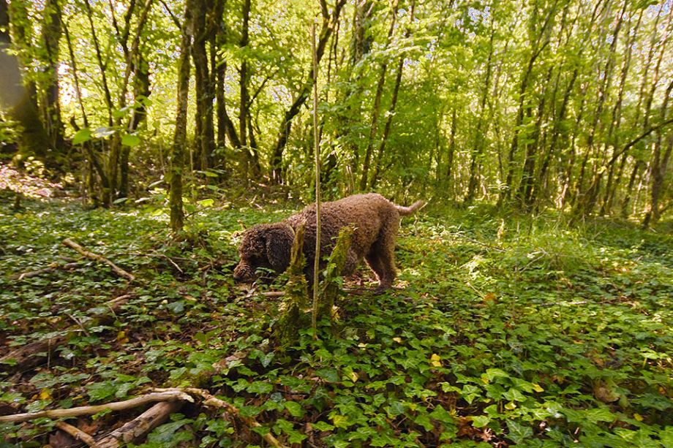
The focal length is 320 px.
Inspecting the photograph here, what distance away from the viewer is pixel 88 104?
7.69 m

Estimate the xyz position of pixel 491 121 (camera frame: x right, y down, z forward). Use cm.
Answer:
(540, -357, 1134)

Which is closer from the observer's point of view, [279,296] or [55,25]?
[279,296]

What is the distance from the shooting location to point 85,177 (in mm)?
7406

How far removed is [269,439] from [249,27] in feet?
41.6

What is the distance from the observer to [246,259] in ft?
11.4

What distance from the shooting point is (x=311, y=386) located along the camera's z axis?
2.05 m

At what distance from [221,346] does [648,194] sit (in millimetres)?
17822

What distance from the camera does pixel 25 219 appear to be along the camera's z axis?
5191 mm

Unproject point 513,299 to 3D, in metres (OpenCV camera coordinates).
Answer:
(1.92, 0.81, 3.51)

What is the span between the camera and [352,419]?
181 centimetres

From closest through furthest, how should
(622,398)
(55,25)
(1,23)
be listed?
(622,398) < (55,25) < (1,23)

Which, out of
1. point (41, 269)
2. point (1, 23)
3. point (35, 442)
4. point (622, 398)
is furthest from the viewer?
point (1, 23)

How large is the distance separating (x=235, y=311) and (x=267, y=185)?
27.3 feet

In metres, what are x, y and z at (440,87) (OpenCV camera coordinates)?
(3.04, -4.01, 9.53)

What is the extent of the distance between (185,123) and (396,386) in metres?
3.63

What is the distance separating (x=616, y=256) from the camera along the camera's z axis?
5.50m

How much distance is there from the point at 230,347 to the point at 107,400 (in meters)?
0.78

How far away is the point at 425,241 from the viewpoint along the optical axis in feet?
19.6

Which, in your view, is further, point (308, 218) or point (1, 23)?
point (1, 23)

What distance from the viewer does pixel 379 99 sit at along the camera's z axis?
677 cm

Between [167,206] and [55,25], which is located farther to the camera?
[55,25]

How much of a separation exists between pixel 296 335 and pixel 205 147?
8.25 metres
